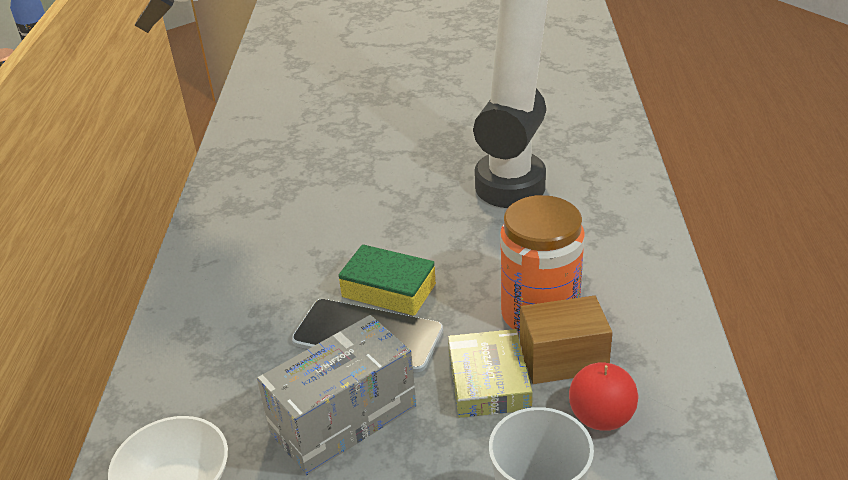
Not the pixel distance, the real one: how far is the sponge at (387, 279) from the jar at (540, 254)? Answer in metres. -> about 0.189 m
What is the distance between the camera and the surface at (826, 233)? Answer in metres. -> about 2.503 m
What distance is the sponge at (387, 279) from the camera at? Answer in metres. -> about 0.988 m
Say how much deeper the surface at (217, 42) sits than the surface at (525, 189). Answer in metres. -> about 0.940 m
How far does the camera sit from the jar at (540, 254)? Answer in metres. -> about 0.880 m
